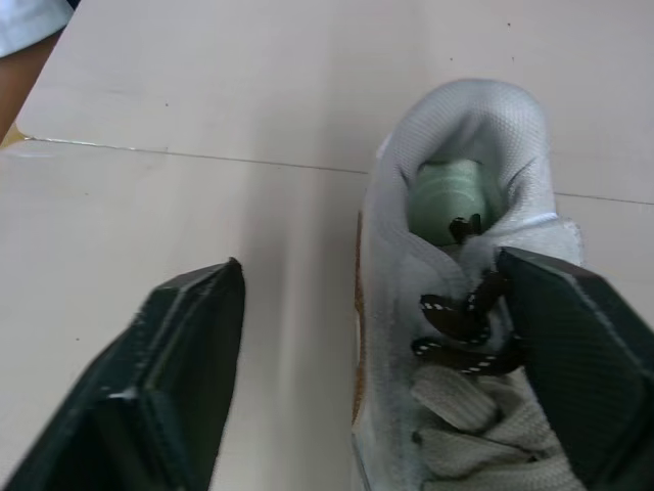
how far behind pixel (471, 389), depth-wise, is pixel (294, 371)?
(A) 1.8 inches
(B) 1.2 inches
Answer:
(A) 1.8 inches
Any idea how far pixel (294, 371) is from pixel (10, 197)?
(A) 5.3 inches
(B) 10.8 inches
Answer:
(A) 5.3 inches
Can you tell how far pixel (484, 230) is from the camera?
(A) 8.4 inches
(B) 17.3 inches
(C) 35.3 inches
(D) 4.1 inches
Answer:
(D) 4.1 inches
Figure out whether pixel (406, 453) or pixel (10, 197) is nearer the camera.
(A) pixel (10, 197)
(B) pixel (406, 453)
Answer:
(B) pixel (406, 453)
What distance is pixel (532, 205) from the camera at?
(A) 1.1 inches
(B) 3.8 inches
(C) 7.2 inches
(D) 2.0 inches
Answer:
(B) 3.8 inches
